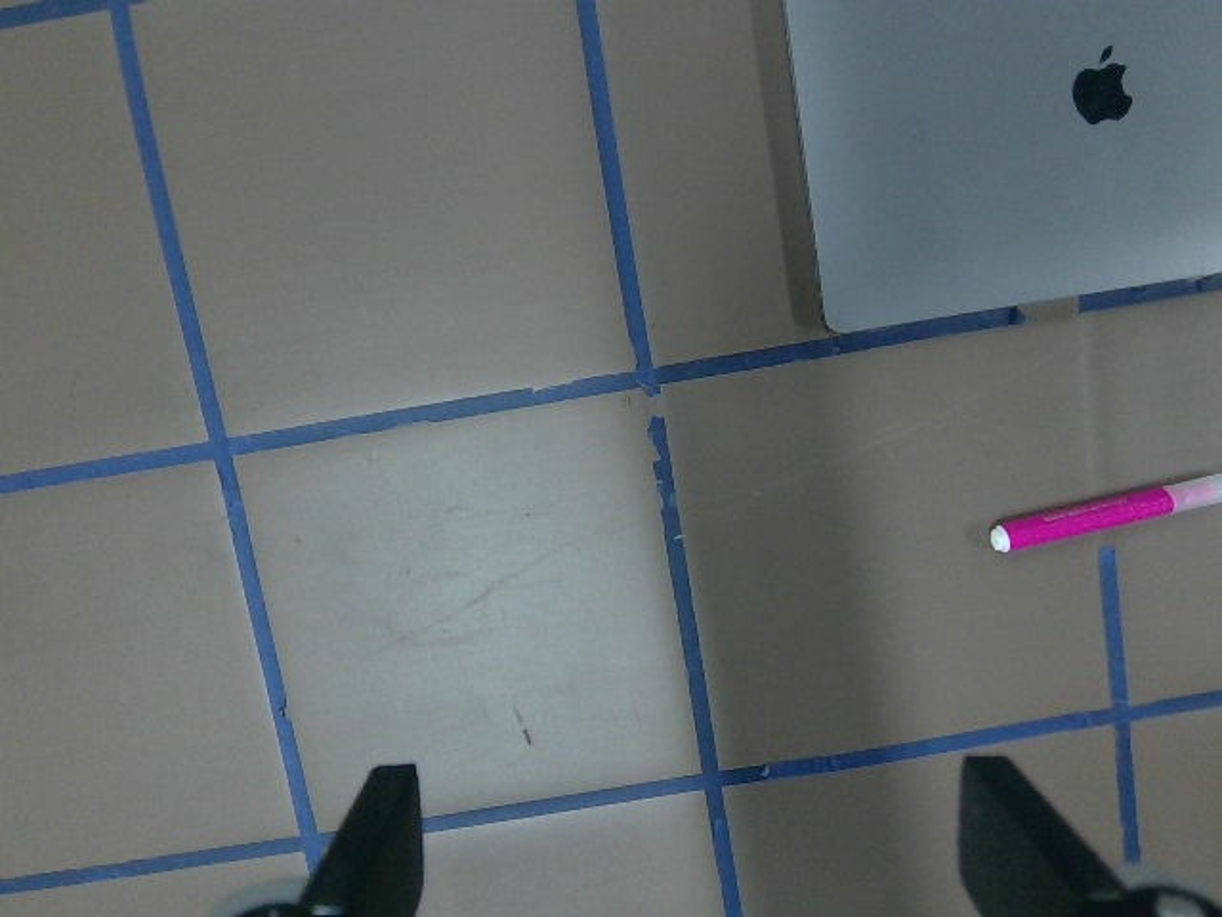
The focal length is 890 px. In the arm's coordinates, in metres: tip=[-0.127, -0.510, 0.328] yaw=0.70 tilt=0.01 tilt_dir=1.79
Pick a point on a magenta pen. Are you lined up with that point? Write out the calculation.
Magenta pen: at (1131, 507)
Where the gripper would land: (640, 501)
Gap right in the image ≈ 0.269 m
Gap up in the image ≈ -0.007 m
Image right, in the arm's axes = (cos(yaw), sin(yaw)) = (cos(0.70), sin(0.70)) = (0.765, 0.644)
Image up, in the arm's axes = (-sin(yaw), cos(yaw)) = (-0.644, 0.765)
Move = gap right · image right + gap up · image up = 0.269 · (0.765, 0.644) + (-0.007) · (-0.644, 0.765) = (0.210, 0.168) m
Goal = tip + move = (-0.127, -0.510) + (0.210, 0.168) = (0.083, -0.342) m
Length of the move = √(0.210² + 0.168²) = 0.269 m
Lined up (within 0.02 m)? 0.269 ≥ 0.02, so no
